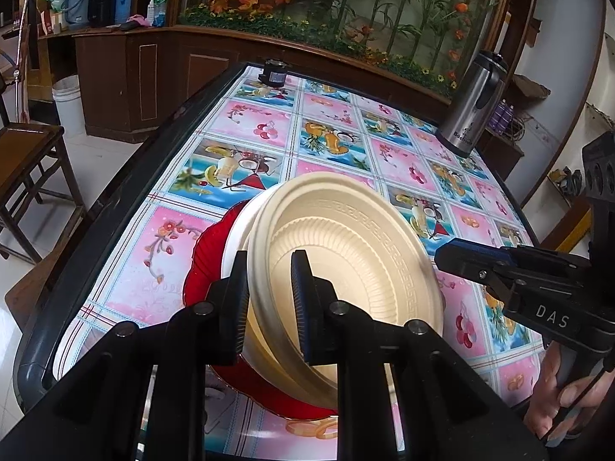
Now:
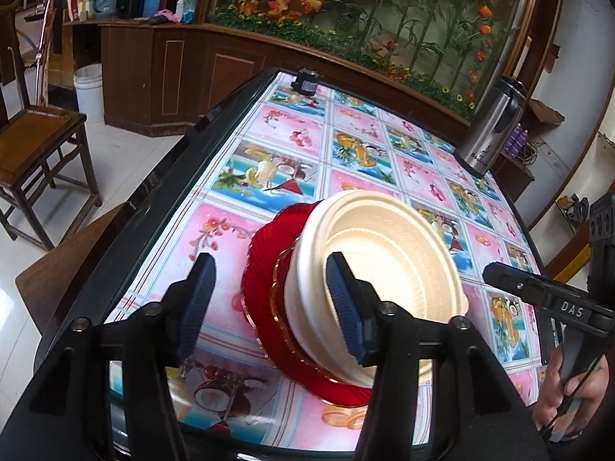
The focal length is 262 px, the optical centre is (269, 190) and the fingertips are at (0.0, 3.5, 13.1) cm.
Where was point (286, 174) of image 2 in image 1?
[247, 169]
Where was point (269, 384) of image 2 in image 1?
[226, 392]
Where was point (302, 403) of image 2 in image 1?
[262, 412]
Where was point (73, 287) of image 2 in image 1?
[40, 300]
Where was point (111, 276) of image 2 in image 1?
[71, 287]
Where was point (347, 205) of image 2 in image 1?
[297, 190]
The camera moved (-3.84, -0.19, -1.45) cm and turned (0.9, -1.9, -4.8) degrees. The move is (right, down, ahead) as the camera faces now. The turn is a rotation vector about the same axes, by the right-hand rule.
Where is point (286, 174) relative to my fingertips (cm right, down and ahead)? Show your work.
In image 1: (247, 169)
Lens distortion: small
With the camera's turn undone = (247, 169) rotated by (-0.9, 1.9, 4.8) degrees = (257, 172)
Parallax in x = 257 - 286 = -29 px
Pixels from centre = 257 - 269 = -12 px
Depth = (focal length · move right - pixels from centre · move ahead) / parallax = (262 · (-3.84) - (-12) · (-1.45)) / (-29) = (-1006.08 - 17.4) / (-29) = -1023.48 / (-29) = 35.3 cm
Right of the camera = (x - centre x) · depth / focal length = (286 - 269) · 35.3 / 262 = 2.3 cm
Down from the camera = (y - centre y) · depth / focal length = (174 - 190) · 35.3 / 262 = -2.2 cm
Offset = (right, down, depth) - fingertips = (2.3, -2.2, 35.3) - (0.0, 3.5, 13.1) = (2.3, -5.7, 22.2) cm
Between the fingers? no
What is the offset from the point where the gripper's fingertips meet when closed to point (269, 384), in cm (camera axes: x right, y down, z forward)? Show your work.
In image 1: (226, 392)
Lens distortion: too large to triangulate
Depth ≈ 15.8 cm
Right of the camera ≈ -0.1 cm
Down from the camera ≈ 14.7 cm
Offset = (right, down, depth) - fingertips = (-0.1, 14.7, 15.8) - (0.0, 3.5, 13.1) = (-0.1, 11.2, 2.7) cm
Between the fingers? no
